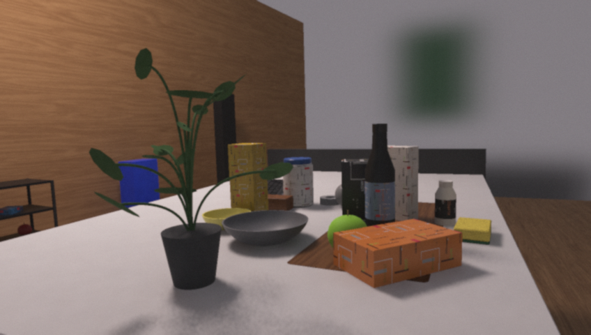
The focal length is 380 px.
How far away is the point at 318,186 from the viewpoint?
4.766ft

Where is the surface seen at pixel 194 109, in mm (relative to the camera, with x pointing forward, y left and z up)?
(664, 175, 99)

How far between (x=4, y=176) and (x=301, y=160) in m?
2.221

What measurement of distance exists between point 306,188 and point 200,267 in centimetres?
56.3

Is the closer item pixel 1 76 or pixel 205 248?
pixel 205 248

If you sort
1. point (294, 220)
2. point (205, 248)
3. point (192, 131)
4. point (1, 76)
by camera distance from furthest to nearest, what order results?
point (1, 76) → point (294, 220) → point (192, 131) → point (205, 248)

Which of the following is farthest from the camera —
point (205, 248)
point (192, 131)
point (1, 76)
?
point (1, 76)

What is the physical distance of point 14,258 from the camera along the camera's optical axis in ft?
2.357

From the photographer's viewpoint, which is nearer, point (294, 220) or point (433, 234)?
point (433, 234)

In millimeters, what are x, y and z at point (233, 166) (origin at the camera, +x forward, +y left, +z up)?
(948, 152, 3)

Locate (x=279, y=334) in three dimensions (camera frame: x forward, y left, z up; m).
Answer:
(0.431, 0.018, -0.187)

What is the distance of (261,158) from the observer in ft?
3.165

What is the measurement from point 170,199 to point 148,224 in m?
0.324

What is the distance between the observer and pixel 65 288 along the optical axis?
0.574 metres

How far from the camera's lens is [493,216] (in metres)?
0.928

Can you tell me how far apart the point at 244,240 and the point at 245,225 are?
0.372 ft

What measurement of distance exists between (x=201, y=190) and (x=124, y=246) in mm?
664

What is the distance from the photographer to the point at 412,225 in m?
0.665

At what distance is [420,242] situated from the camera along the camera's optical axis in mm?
574

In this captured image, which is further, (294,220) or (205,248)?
(294,220)

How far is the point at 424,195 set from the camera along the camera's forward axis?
1227 millimetres

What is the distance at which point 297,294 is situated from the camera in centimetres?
53.0

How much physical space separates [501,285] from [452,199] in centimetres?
33.1
